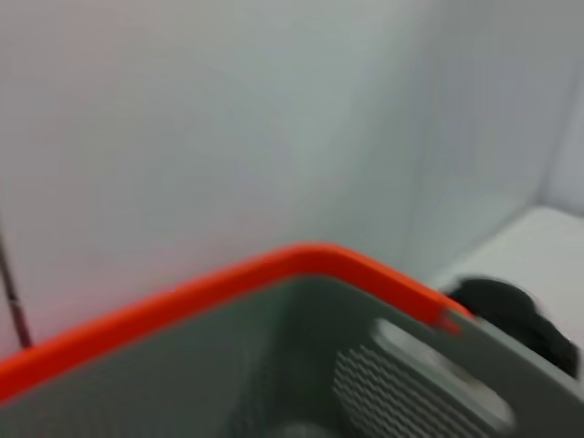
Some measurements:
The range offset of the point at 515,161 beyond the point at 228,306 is 32.6 centimetres.
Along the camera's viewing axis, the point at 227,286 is 38.7 centimetres out.
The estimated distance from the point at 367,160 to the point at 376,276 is 13.5 centimetres.
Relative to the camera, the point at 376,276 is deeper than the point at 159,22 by 9.0 centimetres.
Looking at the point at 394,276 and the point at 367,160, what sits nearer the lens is the point at 394,276.
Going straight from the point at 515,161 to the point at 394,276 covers 41.4 centimetres.
